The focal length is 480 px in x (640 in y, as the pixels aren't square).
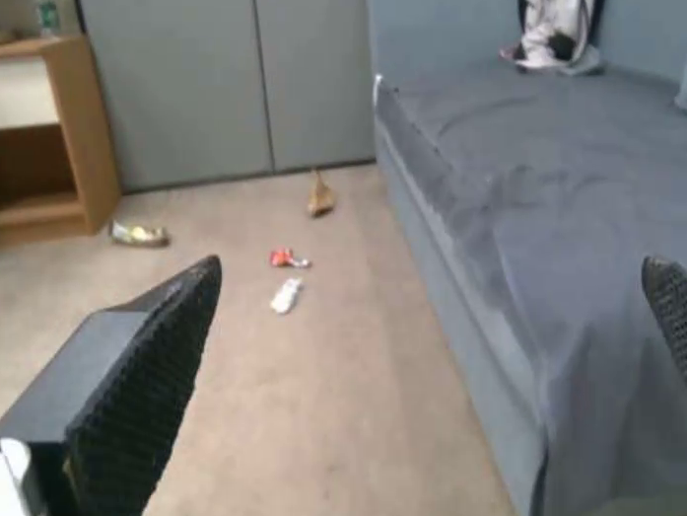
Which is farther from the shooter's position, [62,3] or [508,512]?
[62,3]

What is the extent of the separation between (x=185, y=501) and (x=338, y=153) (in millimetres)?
1334

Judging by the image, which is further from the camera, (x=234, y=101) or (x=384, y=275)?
(x=234, y=101)

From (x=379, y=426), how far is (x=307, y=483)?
14.7 centimetres

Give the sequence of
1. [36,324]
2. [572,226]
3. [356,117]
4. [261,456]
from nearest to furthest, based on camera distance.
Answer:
[572,226]
[261,456]
[36,324]
[356,117]

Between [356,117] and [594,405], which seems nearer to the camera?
[594,405]

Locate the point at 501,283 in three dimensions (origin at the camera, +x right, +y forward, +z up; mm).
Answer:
(185, 550, -22)

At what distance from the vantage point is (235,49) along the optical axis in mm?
1754

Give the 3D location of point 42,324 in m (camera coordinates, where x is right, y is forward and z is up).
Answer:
(-0.709, 1.203, -0.118)

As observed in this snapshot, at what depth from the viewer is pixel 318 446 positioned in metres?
0.79

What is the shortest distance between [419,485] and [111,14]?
61.99 inches

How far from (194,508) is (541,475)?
49.7 cm

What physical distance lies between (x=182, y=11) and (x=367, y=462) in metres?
1.41

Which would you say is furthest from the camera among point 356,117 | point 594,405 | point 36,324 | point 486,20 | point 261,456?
point 356,117

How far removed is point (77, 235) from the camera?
1606 mm

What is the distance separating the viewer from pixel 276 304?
1147mm

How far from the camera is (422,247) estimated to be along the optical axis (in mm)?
1085

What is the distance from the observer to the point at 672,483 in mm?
517

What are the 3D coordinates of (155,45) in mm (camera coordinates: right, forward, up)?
(-645, 1728, 550)

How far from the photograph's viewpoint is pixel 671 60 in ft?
3.55

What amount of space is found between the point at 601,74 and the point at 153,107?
1489mm

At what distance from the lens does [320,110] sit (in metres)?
1.85

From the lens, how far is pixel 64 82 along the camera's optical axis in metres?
1.48
